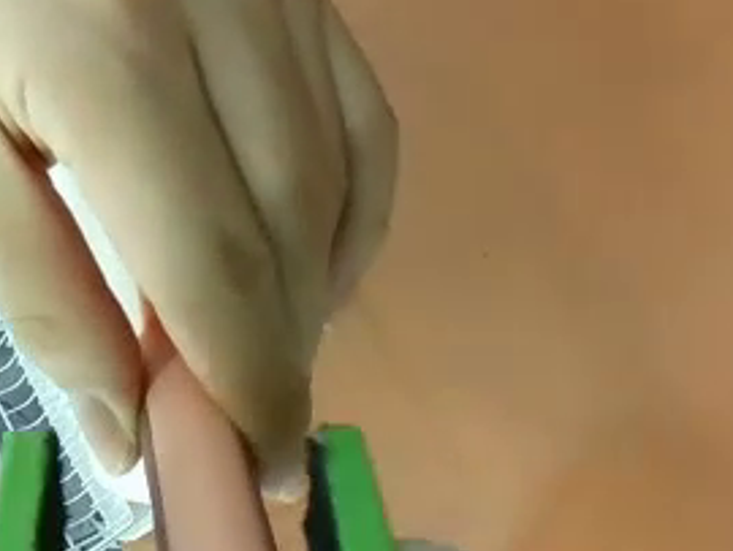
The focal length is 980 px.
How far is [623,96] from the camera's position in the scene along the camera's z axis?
0.435 metres

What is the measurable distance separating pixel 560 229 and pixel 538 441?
0.127 metres

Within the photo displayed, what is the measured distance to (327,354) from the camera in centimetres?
66.2

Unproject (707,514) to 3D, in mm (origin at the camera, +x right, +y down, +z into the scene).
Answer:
(174, 120, 471)

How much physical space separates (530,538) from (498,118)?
250 millimetres

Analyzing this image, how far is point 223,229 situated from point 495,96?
32.2cm

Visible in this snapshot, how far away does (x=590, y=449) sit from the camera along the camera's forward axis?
0.517 meters

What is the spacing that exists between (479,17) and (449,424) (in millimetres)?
246

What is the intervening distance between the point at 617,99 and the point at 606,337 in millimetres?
121

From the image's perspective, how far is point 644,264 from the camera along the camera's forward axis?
0.456 metres

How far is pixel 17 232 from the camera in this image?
0.666 feet

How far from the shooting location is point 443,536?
0.629m

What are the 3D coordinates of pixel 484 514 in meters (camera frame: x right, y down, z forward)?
(0.075, 0.146, 0.595)

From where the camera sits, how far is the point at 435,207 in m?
0.544

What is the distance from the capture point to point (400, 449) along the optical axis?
63.5 centimetres

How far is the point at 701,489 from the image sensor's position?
47.0cm

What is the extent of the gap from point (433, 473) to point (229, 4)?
0.464m

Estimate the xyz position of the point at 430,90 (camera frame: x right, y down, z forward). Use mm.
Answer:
(35, -97, 518)
